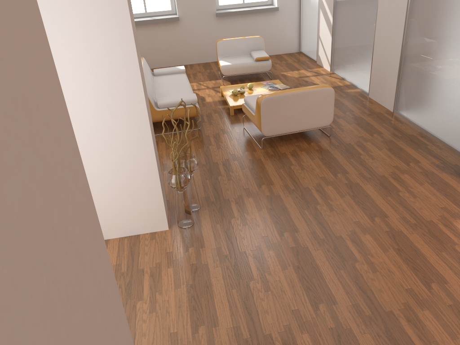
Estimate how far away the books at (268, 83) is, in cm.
655.9
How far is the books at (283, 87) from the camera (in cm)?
632.3
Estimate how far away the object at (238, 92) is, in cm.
617.8
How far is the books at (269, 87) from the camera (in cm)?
641.0
